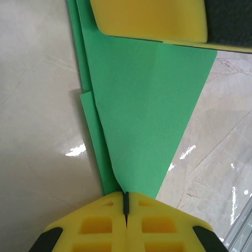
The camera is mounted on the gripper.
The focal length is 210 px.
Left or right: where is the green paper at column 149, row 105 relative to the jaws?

Right.

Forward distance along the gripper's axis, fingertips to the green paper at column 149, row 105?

About 0.022 m.

